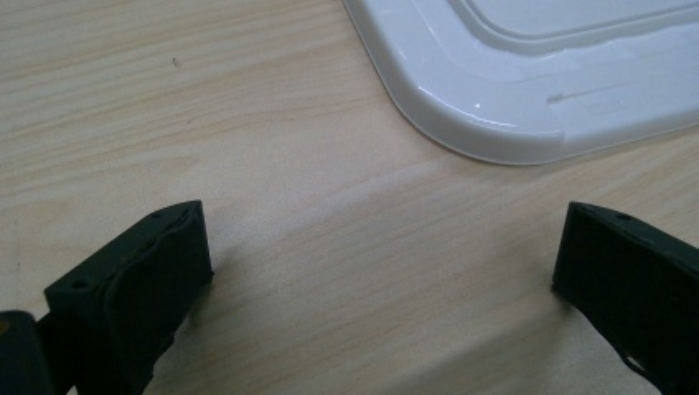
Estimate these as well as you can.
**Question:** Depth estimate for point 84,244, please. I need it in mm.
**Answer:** approximately 102 mm

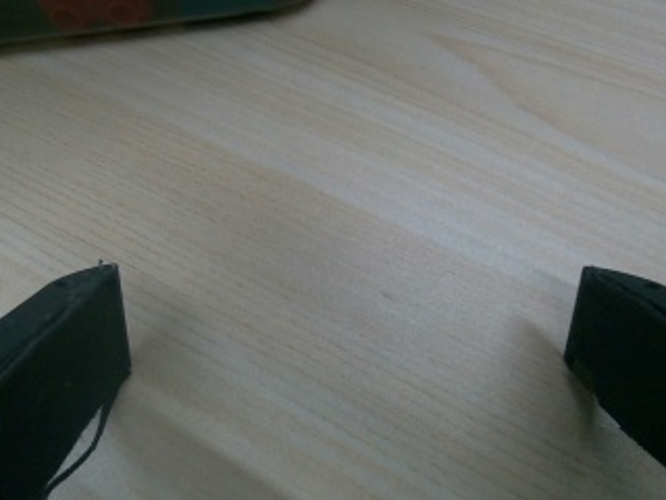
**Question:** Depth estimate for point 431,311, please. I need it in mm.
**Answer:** approximately 104 mm

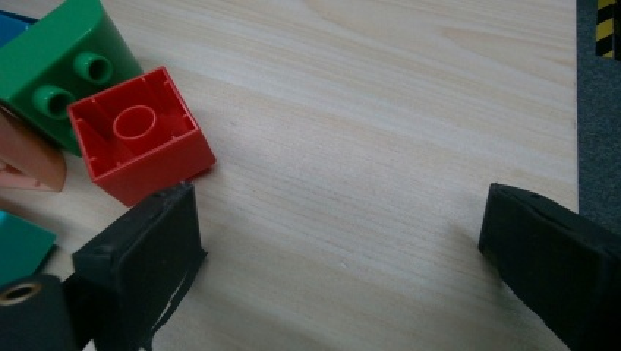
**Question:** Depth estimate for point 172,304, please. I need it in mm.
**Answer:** approximately 91 mm

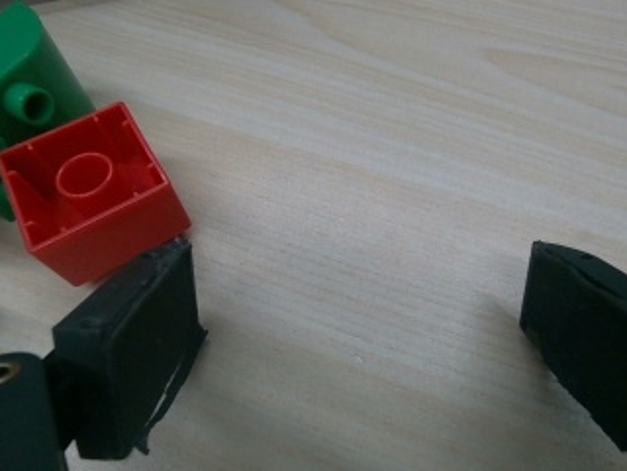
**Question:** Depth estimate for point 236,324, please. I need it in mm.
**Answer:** approximately 104 mm

